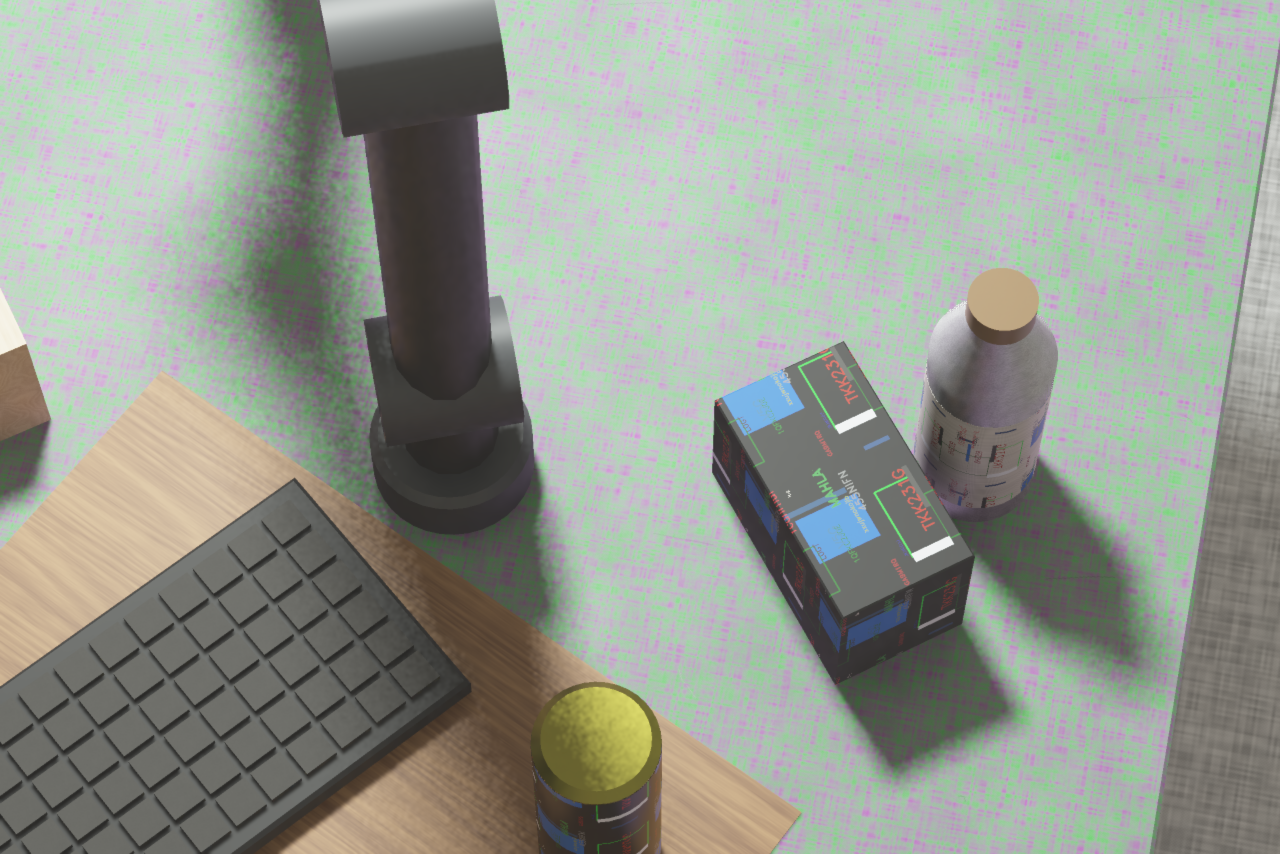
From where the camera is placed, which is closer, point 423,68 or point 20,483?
point 423,68

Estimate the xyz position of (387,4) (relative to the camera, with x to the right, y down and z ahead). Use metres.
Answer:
(-0.089, -0.150, 1.294)

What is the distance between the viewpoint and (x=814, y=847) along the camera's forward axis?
159.3 cm

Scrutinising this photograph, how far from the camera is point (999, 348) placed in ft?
5.056

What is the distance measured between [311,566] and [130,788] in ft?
0.424

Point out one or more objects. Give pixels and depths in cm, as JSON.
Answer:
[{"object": "can", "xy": [597, 772], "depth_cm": 146.5}]

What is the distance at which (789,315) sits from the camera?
1710mm

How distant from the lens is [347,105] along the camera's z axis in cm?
129.6

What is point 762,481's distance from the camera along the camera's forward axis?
159.0cm

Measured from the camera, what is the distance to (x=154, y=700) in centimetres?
160.6

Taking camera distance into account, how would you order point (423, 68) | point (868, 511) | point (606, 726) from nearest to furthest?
1. point (423, 68)
2. point (606, 726)
3. point (868, 511)

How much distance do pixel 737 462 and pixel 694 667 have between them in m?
0.095

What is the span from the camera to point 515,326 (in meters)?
1.708

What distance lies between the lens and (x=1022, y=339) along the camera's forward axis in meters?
1.542

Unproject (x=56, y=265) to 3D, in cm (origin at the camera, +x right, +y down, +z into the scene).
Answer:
(-27.5, -7.6, 172.3)

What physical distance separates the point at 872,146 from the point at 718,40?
9.5 centimetres

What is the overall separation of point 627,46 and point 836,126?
0.110 metres

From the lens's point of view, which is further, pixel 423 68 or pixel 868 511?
pixel 868 511
